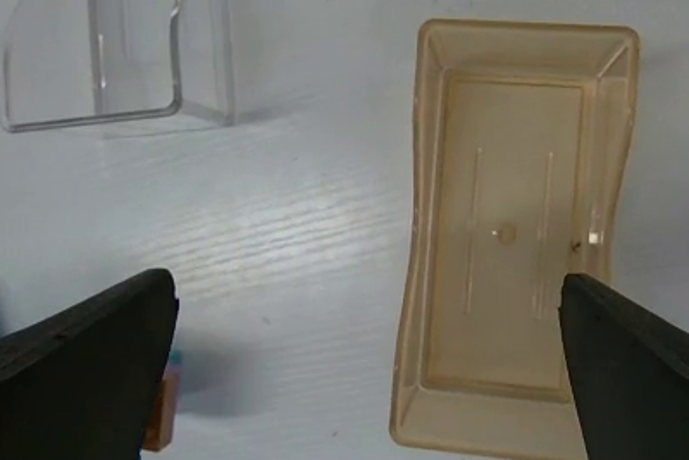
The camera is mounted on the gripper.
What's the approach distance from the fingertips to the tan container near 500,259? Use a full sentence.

In the gripper's forward direction, the gap from the tips to the tan container near 500,259 measures 97 millimetres.

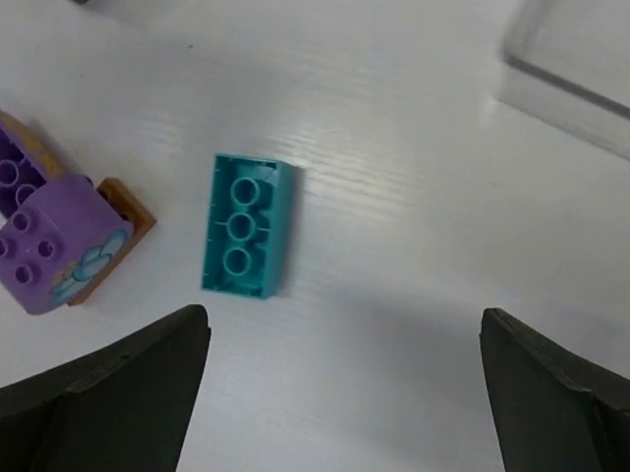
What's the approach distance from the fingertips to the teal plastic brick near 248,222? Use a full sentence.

In the gripper's forward direction, the gap from the tips to the teal plastic brick near 248,222 measures 87 millimetres.

